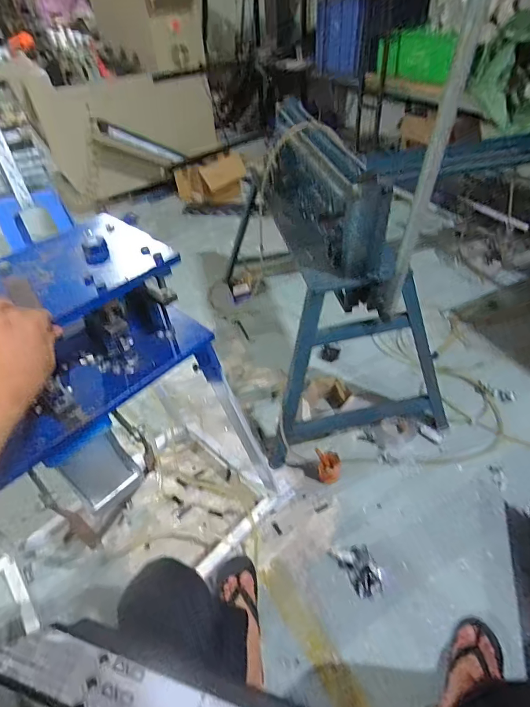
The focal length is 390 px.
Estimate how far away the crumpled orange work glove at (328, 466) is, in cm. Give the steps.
Edges: (328, 451), (330, 484)
True span ≈ 10.5 cm
Span in pixels = √((330 - 328)² + (484 - 451)²) = 33 px
Distance = focal length · true span / span in pixels = 390 · 10.5 / 33 = 124.1 cm
